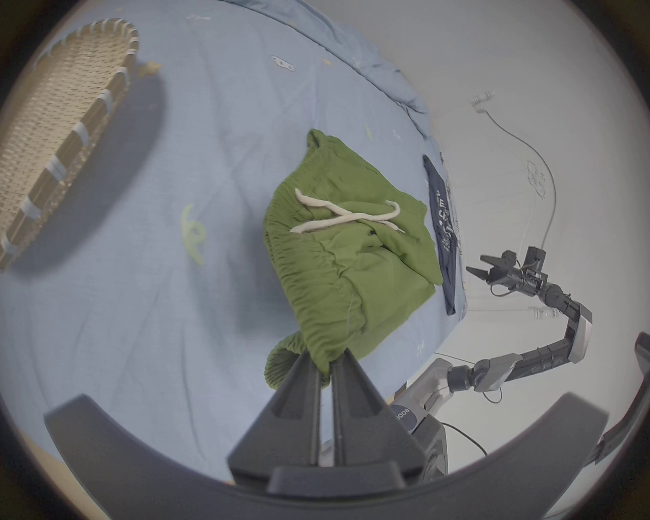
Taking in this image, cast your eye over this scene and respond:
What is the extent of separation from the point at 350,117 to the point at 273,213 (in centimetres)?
32.7

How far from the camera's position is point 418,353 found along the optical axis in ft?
1.26

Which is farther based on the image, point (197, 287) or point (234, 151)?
point (234, 151)

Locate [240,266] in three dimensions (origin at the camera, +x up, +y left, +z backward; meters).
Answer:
(-0.006, 0.080, -0.157)

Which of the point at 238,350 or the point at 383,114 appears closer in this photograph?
the point at 238,350

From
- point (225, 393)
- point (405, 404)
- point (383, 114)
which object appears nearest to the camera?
point (225, 393)

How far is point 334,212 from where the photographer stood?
7.29 inches

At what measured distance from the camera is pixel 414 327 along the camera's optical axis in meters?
0.38

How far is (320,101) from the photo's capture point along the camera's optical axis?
0.26 m

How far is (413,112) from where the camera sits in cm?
63.8

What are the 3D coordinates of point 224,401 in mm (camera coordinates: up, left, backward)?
(-138, 98, -126)

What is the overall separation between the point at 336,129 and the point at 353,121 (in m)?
0.08

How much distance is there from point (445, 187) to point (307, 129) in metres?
0.84

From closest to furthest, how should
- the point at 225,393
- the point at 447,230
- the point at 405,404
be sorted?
the point at 225,393
the point at 405,404
the point at 447,230

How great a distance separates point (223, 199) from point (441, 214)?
2.573 feet

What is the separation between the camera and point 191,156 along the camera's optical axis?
0.13 m

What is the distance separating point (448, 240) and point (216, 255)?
0.82 m

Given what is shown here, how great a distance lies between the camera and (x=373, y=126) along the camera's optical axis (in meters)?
0.37

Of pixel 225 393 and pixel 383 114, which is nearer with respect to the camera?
pixel 225 393

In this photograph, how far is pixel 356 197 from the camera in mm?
240

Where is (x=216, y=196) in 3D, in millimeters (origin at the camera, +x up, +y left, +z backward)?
(61, 104, -146)

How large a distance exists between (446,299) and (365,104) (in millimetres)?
698

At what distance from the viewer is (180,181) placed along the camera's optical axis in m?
0.12
